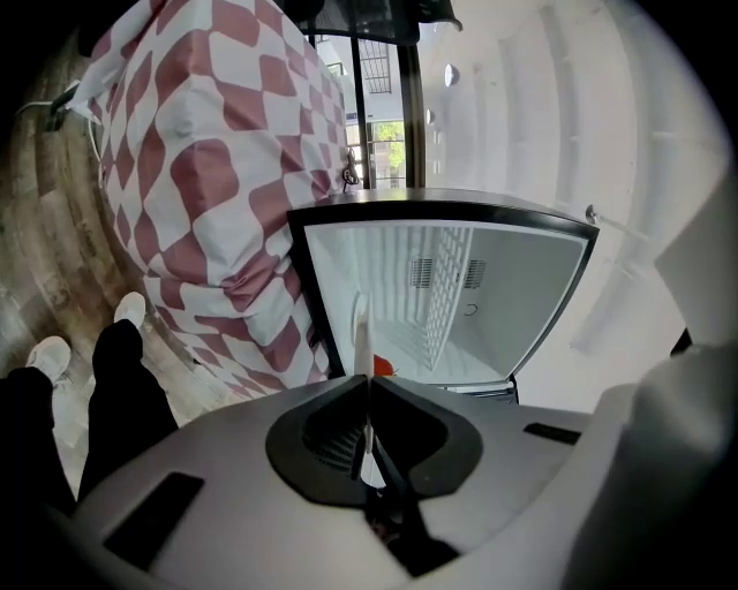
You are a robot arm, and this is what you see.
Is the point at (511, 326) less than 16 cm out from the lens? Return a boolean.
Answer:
False
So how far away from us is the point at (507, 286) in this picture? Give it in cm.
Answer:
Around 35.2 cm.
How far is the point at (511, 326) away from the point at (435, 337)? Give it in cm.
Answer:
Around 18.8 cm.
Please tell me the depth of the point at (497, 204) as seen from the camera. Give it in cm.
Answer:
Around 16.1 cm.
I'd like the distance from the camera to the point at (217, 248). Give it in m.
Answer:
Around 0.136 m.
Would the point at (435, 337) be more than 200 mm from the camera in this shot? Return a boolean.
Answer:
True
